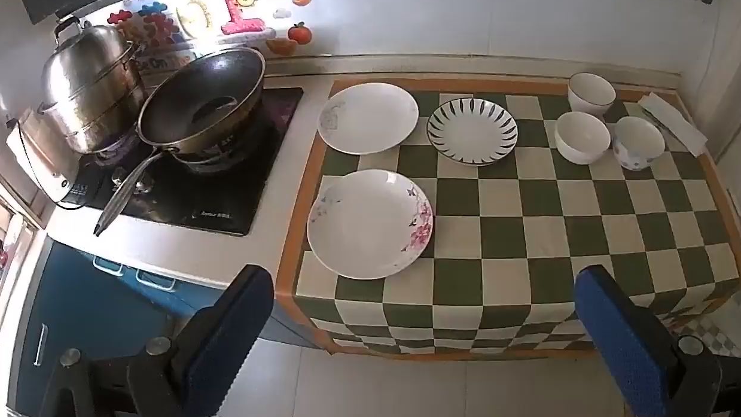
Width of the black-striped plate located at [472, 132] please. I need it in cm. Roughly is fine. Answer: 19 cm
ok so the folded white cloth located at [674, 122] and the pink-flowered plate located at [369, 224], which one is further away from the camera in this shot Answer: The folded white cloth
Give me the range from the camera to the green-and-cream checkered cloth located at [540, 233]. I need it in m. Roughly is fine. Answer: 0.60 m
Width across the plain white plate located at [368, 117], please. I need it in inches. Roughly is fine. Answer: 8 in
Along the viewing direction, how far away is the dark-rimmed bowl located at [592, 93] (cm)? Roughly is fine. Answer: 79 cm
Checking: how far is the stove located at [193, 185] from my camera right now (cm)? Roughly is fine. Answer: 68 cm
